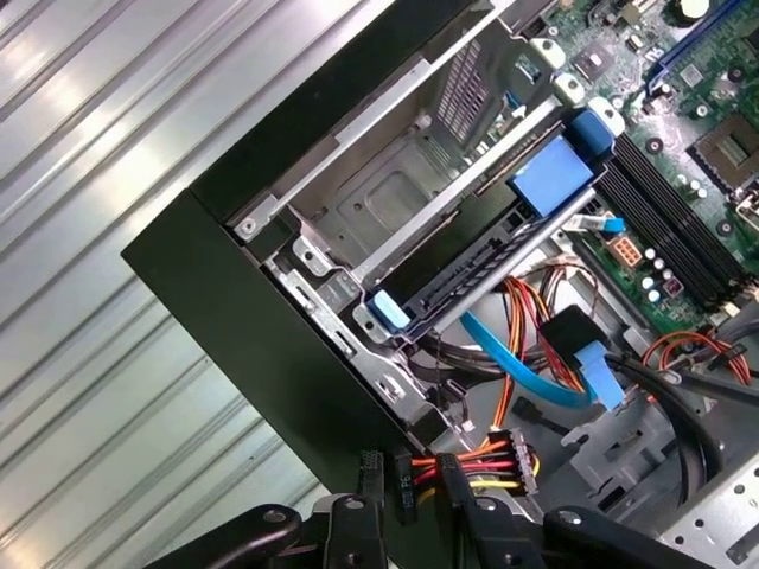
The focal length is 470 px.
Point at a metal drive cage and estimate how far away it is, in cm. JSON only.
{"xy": [391, 202], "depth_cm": 34.0}
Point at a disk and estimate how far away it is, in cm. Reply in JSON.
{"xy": [474, 255], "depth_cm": 19.0}
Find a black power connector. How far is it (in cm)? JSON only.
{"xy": [518, 458], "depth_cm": 17.5}
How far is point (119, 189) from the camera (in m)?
0.346
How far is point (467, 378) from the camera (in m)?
0.273
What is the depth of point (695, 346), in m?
0.322
